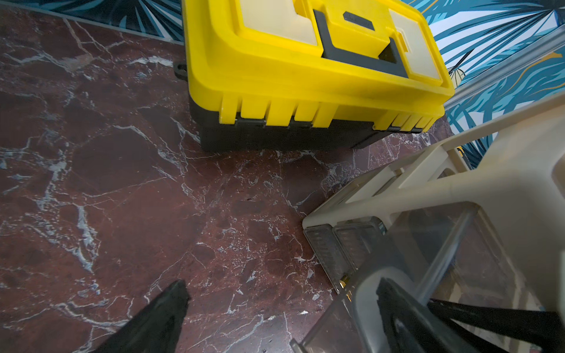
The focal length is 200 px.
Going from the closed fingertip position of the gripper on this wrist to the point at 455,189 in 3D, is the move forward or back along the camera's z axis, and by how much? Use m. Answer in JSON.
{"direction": "forward", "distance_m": 0.040}

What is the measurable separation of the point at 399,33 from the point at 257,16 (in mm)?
216

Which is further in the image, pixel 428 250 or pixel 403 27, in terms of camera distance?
pixel 403 27

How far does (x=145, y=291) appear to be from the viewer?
8.66 inches

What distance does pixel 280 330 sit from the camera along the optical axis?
26.6 cm

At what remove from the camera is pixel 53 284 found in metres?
0.19

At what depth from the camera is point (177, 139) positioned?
279 millimetres

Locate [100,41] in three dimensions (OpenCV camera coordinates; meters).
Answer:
(-0.251, -0.174, 0.273)

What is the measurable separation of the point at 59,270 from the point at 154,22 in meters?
0.33

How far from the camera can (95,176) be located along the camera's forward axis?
22.9 cm

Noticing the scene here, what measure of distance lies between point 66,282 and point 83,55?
260mm

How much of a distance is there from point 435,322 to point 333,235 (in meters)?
0.19

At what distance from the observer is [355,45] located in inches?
8.81

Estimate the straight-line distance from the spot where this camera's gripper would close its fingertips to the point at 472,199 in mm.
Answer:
133

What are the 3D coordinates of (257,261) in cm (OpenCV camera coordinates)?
(-3.4, 11.3, 27.8)

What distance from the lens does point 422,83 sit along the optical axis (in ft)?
0.80

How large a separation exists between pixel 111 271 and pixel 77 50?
269mm

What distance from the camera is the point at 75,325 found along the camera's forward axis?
19.1cm

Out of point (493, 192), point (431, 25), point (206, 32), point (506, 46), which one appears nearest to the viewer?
point (493, 192)

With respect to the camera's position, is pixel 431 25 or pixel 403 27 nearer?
pixel 403 27

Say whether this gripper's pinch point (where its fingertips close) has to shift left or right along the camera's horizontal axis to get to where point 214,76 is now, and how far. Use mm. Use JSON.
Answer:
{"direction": "left", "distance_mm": 51}

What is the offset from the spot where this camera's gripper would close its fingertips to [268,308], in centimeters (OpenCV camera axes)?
(-1.8, 11.8, 17.2)

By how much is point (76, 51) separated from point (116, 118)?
9.9 cm

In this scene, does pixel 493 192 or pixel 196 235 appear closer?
pixel 493 192

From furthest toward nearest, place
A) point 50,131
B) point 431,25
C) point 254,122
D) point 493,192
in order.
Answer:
point 431,25, point 50,131, point 254,122, point 493,192

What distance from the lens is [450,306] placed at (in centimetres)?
14.1

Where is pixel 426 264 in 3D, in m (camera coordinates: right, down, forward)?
(0.085, 0.049, 0.116)
